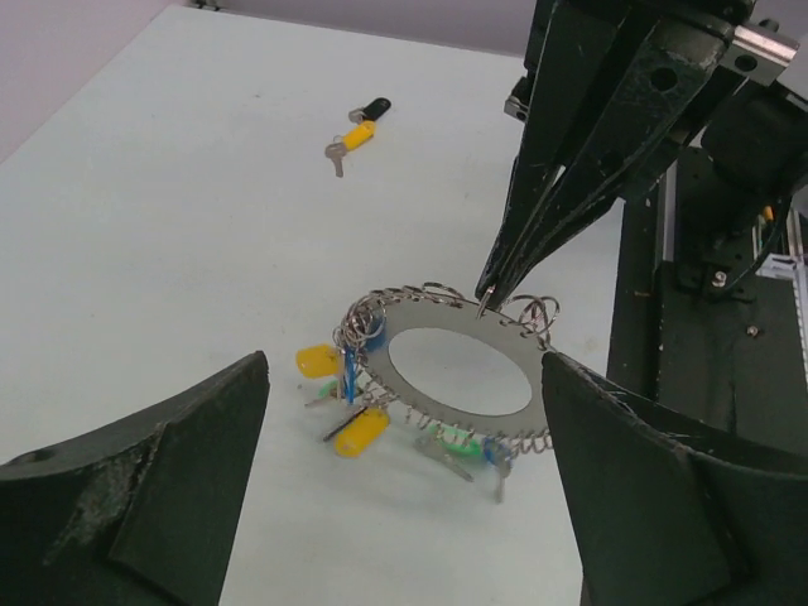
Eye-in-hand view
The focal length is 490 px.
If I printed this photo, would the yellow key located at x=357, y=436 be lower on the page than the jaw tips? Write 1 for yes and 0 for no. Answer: 1
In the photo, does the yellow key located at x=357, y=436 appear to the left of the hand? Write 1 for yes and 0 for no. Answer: 1
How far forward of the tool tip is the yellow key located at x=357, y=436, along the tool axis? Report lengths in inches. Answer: about 3.5 inches
